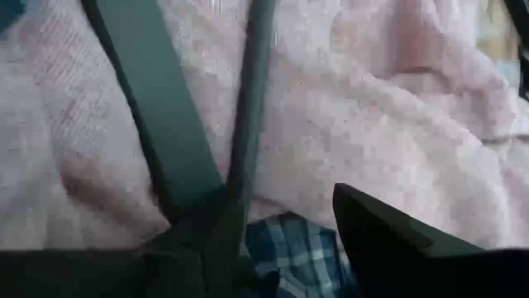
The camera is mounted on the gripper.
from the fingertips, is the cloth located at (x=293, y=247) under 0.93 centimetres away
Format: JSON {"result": false}
